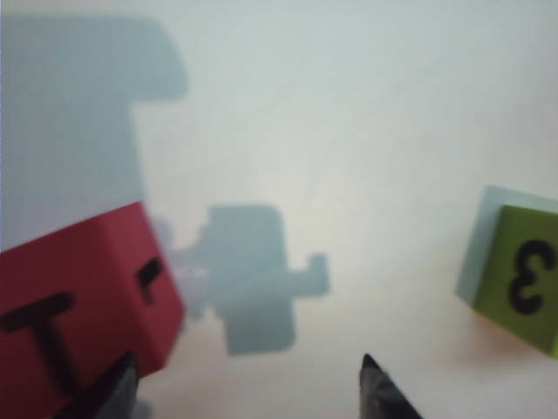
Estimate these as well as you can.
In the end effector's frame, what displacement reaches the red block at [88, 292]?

Should be 47 millimetres left, 4 millimetres up and 23 millimetres forward.

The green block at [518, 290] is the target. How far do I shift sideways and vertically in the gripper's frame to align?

To line the gripper up with the green block at [518, 290] in its own frame, it should move 106 millimetres right and 32 millimetres down.

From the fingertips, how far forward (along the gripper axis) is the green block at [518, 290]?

Roughly 67 millimetres ahead of the tips.

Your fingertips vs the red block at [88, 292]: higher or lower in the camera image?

The fingertips are lower in the camera image.

